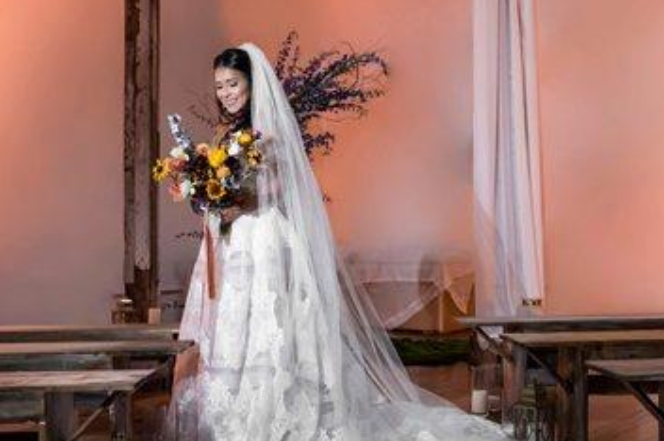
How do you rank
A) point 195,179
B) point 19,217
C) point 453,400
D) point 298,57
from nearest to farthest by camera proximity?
point 195,179 → point 453,400 → point 19,217 → point 298,57

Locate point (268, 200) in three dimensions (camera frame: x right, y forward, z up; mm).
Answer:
(-269, 3430, 82)

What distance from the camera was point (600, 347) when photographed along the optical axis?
3.14 meters

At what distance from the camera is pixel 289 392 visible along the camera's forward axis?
316 cm

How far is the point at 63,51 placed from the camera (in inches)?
227

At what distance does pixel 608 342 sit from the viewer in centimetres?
311

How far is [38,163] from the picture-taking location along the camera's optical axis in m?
5.70

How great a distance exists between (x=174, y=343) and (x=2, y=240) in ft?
9.61

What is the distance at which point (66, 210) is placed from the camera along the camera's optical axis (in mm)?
5728

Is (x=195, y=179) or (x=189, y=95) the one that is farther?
(x=189, y=95)

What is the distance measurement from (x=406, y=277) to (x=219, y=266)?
302 cm

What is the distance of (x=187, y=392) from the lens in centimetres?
337

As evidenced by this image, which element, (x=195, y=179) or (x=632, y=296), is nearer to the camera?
(x=195, y=179)

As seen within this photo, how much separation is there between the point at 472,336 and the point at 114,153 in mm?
2889

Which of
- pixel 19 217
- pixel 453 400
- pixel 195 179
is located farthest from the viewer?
pixel 19 217

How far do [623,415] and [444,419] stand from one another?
1.32 m

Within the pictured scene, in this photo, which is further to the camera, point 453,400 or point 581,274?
point 581,274

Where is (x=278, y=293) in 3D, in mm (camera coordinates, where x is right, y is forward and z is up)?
(-223, 3304, -303)

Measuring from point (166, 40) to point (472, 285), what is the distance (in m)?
3.05

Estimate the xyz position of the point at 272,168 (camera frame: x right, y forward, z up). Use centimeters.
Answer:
(-25, 343, 22)

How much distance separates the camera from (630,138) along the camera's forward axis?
19.5 feet

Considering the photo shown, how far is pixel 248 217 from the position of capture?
3.43m

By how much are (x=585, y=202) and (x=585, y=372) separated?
301 cm
